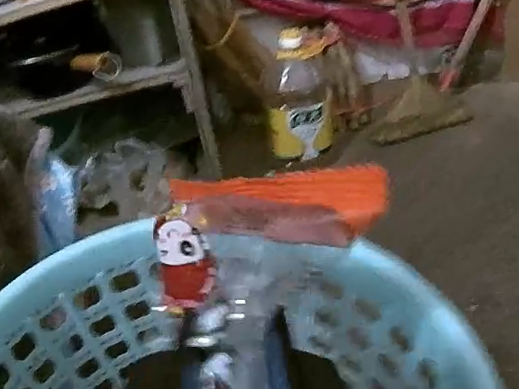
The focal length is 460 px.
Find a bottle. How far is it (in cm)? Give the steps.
Position in the image: (300, 123)
Opposite edges: (266, 99), (329, 90)
Size in the image = sqrt((329 - 266)^2 + (99 - 90)^2) = 64 px
Actual size ≈ 14.6 cm
Distance from the camera = focal length * actual size / size in the image = 460 * 14.6 / 64 = 104.9 cm
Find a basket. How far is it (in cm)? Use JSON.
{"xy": [57, 336], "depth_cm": 23.4}
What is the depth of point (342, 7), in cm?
110.6
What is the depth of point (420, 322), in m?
0.18
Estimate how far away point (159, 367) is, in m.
0.09
